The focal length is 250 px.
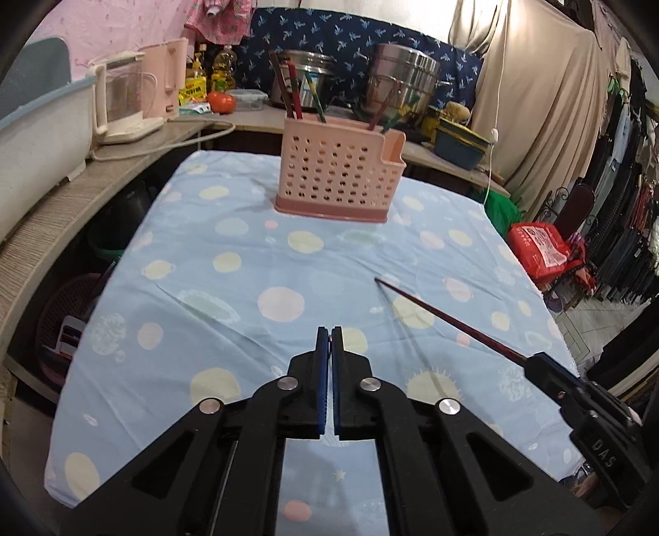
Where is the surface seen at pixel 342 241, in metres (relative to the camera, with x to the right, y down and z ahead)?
(0.018, -0.037, 0.354)

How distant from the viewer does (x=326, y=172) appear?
1.126 feet

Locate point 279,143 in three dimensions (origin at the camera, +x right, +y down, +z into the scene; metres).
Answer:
(-0.155, -0.378, 0.696)

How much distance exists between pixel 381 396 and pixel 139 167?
47.3cm

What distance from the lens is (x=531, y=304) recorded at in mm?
341

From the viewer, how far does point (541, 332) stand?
11.65 inches

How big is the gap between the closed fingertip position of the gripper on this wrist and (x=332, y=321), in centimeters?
12.7

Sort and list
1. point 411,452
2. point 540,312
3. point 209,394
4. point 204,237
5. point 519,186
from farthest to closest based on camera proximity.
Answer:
point 519,186 → point 540,312 → point 204,237 → point 209,394 → point 411,452

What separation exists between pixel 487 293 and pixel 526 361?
235 mm

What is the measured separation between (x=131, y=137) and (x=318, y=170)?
44.1 cm

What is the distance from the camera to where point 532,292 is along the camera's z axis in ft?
1.198

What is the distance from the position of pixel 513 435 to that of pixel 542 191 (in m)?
1.397

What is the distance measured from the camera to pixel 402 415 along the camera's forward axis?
0.061 meters

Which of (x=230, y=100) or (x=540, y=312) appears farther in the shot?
(x=230, y=100)

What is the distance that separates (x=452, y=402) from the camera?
0.064 metres

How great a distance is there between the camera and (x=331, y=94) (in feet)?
3.505

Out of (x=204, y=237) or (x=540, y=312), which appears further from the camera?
(x=540, y=312)

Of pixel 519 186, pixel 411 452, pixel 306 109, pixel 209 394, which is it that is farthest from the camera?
pixel 519 186

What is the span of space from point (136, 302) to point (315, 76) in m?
0.962

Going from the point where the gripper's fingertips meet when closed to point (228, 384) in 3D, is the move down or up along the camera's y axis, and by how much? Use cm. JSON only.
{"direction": "down", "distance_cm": 6.3}

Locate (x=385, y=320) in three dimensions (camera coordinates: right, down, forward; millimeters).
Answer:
(61, 57, 268)

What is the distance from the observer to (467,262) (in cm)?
38.0

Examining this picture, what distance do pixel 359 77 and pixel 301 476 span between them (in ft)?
4.614

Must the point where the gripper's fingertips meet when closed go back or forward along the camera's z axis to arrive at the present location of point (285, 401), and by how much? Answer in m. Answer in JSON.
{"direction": "back", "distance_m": 0.060}

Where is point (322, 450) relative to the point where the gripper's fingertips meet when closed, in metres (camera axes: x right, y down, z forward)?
(-0.005, 0.108, 0.030)

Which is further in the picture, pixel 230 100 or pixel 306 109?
pixel 306 109

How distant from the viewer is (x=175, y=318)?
0.708ft
